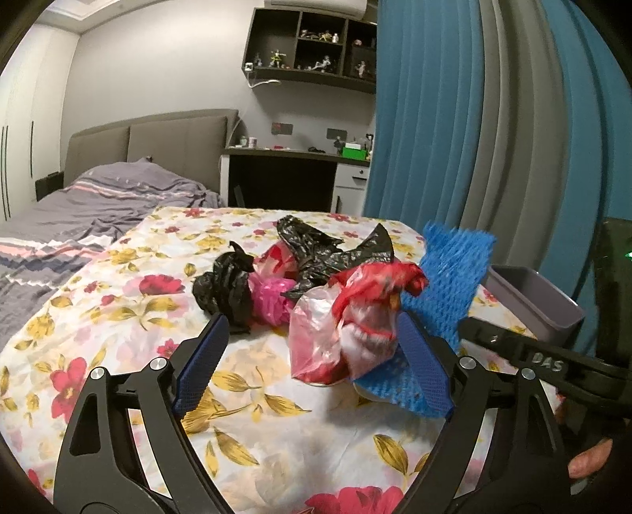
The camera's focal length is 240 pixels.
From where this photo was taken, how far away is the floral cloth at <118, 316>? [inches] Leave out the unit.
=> 8.7
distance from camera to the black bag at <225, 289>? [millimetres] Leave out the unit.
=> 244
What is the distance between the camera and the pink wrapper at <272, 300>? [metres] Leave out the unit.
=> 0.252
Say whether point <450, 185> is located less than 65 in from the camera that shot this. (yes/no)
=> yes
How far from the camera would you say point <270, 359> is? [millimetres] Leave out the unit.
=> 223
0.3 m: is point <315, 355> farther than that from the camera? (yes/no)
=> no
